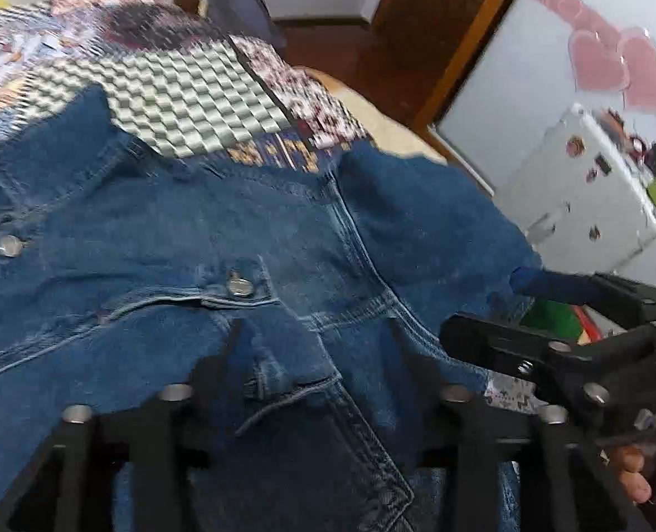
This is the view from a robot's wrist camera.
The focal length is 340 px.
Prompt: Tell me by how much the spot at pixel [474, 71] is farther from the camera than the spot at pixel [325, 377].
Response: Just about 798 mm.

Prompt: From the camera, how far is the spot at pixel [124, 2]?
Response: The spot at pixel [124, 2] sits about 396 mm away.

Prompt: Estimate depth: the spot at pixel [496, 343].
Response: The depth is 109 mm.

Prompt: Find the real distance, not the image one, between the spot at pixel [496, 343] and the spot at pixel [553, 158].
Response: Approximately 805 mm.

